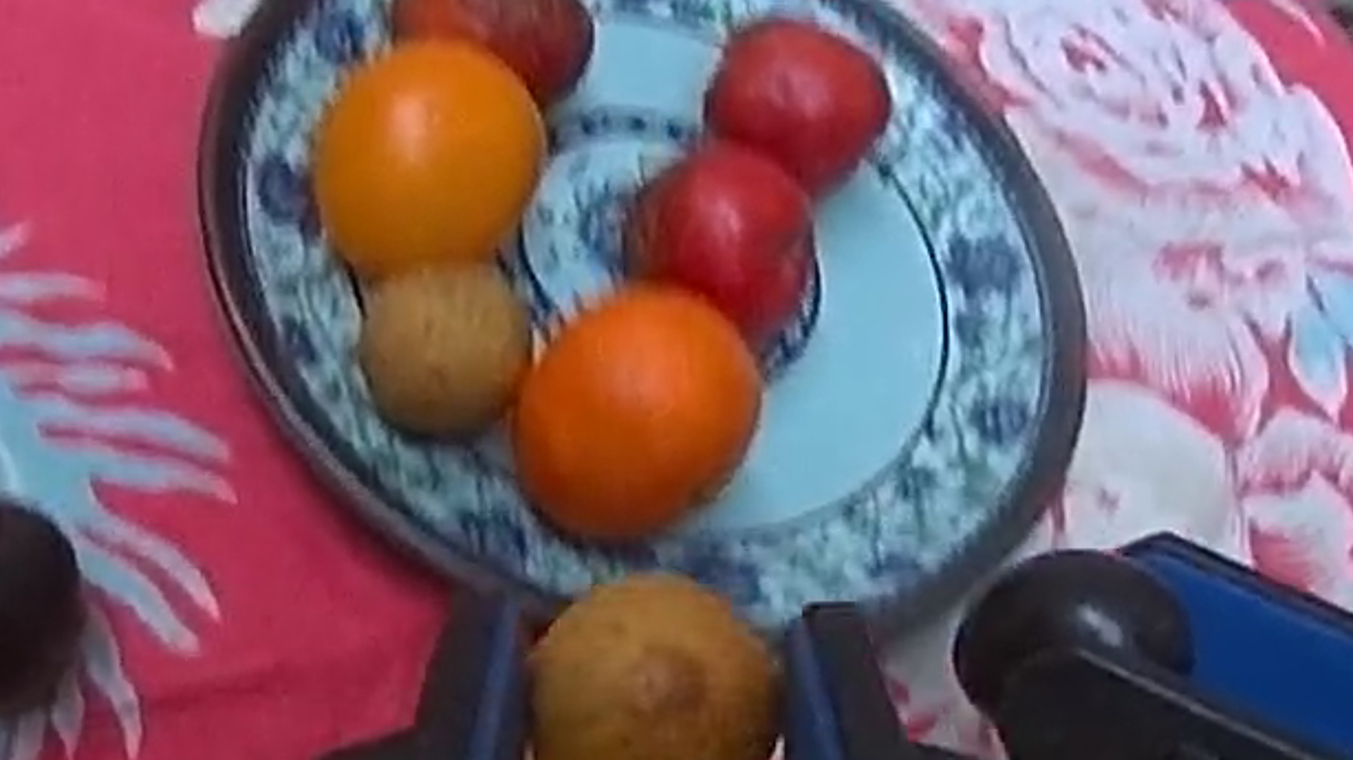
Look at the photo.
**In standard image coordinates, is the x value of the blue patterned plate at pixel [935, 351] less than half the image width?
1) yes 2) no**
2) no

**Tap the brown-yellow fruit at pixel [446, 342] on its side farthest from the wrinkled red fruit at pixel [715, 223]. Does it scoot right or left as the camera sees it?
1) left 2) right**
2) right

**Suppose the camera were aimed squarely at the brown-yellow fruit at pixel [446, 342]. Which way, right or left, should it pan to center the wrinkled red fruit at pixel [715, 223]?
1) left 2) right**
2) right

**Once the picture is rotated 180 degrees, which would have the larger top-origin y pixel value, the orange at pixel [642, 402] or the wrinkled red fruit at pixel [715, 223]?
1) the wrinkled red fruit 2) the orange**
1) the wrinkled red fruit

